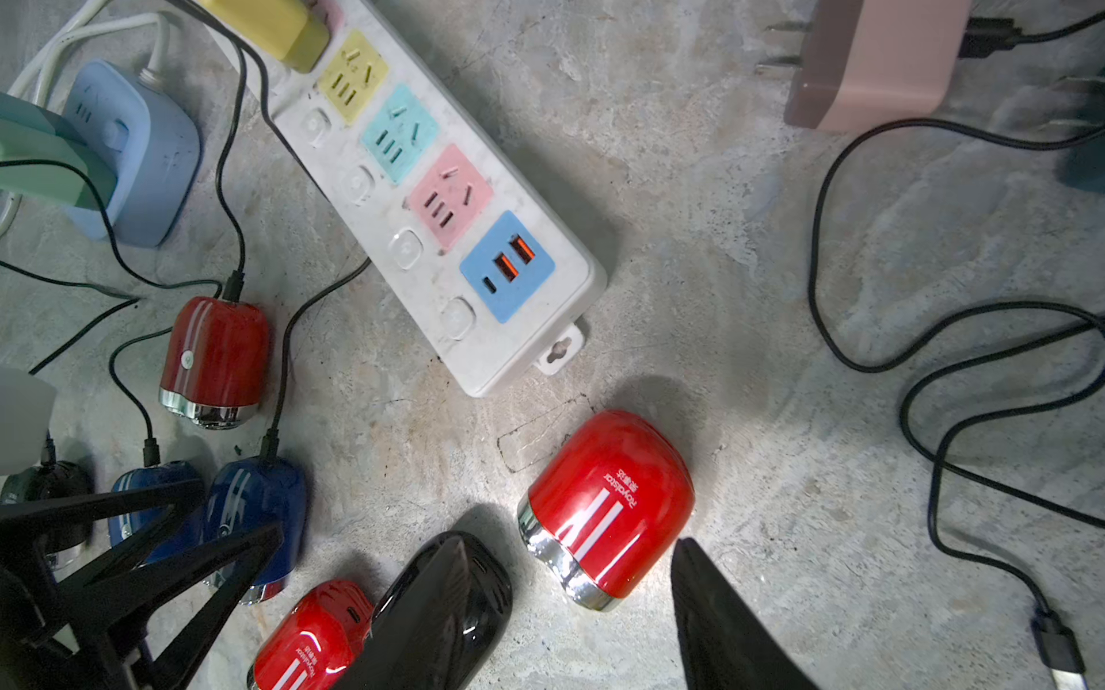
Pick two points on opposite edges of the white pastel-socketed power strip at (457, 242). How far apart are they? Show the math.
Actual span ≈ 19.4 cm
Opposite edges: (309, 73), (564, 364)
Span in pixels = √((564 - 309)² + (364 - 73)²) = 387 px
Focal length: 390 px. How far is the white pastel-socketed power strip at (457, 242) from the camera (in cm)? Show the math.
Depth = focal length · actual span / span in pixels = 390 · 19.4 / 387 = 19.6 cm
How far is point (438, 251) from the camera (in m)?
0.177
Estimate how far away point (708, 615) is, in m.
0.071
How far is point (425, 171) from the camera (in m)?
0.182
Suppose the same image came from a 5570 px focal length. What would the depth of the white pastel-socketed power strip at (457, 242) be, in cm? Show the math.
Depth = focal length · actual span / span in pixels = 5570 · 19.4 / 387 = 279.2 cm
